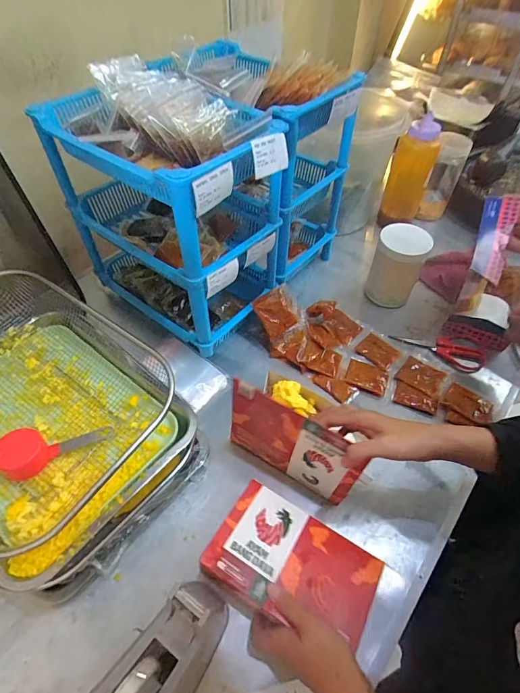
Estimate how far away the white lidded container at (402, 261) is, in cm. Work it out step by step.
Opposite edges: (413, 224), (376, 305)
Real size ≈ 16.7 cm
Apparent size = sqrt((413 - 376)^2 + (305 - 224)^2) = 89 px
Focal length ≈ 380 px
Depth = focal length * real size / apparent size = 380 * 16.7 / 89 = 71.3 cm
